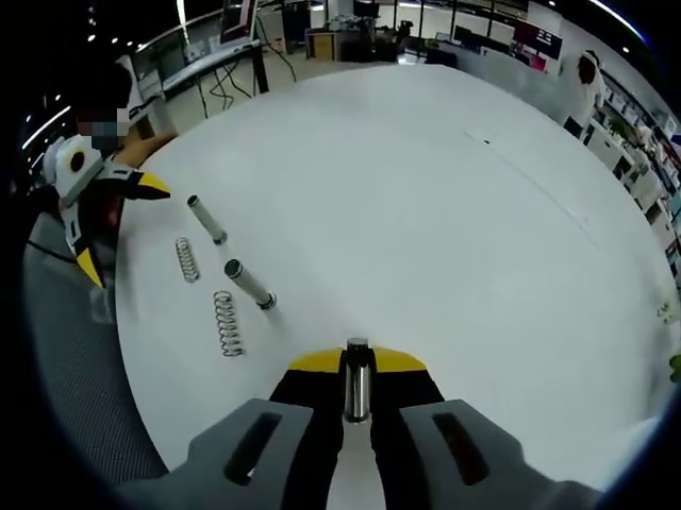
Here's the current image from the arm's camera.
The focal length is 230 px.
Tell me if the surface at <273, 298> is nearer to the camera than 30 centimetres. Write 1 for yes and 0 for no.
1

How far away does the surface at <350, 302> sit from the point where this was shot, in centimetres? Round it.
17 centimetres.

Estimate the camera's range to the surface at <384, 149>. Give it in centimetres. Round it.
28 centimetres.

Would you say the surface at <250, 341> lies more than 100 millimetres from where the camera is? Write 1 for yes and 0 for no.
1

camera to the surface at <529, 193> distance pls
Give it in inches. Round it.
9 inches.

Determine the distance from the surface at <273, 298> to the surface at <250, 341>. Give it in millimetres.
41 millimetres.

